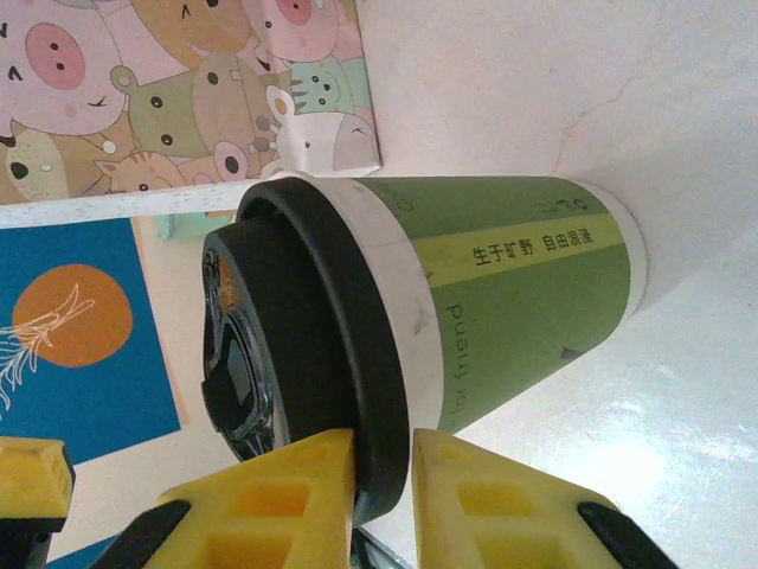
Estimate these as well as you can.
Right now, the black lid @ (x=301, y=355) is 1.0 inches from the gripper tips.
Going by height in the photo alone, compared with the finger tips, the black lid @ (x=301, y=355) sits higher.
